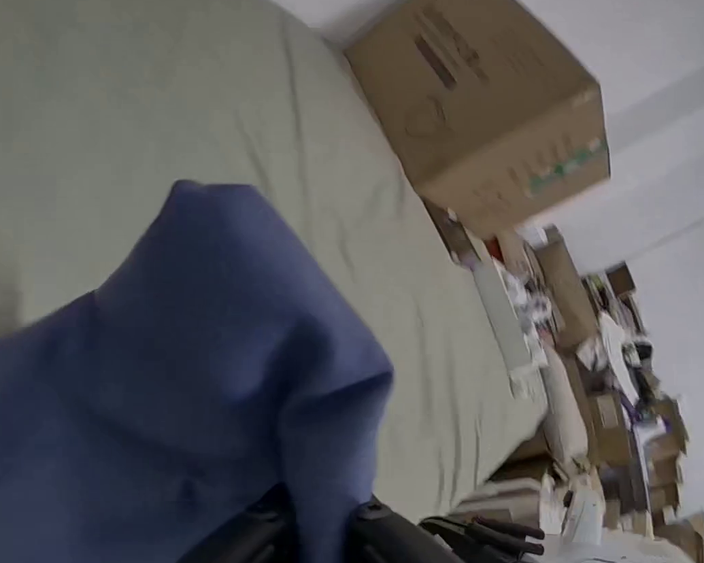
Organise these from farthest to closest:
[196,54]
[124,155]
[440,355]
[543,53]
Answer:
[543,53], [440,355], [196,54], [124,155]

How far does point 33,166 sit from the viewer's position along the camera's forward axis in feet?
0.75

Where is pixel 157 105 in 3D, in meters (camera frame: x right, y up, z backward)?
(-0.212, 0.205, -0.374)

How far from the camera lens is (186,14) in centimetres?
53.9

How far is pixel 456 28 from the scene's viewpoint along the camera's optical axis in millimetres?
858

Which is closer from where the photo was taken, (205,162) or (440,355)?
(205,162)

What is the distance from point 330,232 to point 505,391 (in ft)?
1.91

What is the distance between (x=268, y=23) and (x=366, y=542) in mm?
1056

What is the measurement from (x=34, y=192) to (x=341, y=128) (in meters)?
0.65

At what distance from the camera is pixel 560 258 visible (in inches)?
66.87

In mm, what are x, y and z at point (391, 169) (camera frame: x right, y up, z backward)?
(94, 263, -888)

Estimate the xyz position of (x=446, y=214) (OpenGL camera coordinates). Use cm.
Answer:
(25.5, 18.3, -102.4)

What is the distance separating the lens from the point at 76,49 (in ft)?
1.03

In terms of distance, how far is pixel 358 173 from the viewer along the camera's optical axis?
72.1cm

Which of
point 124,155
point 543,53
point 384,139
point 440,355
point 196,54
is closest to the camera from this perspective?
point 124,155

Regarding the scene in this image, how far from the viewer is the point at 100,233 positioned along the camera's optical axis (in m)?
0.26

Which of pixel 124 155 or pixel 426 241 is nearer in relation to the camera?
pixel 124 155

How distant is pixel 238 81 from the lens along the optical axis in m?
0.54

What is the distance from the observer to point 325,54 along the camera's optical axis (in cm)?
105.1

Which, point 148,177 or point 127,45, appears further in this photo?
point 127,45

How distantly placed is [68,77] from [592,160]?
3.810 feet

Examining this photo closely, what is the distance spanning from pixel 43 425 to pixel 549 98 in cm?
92.8

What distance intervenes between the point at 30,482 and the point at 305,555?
0.17 m
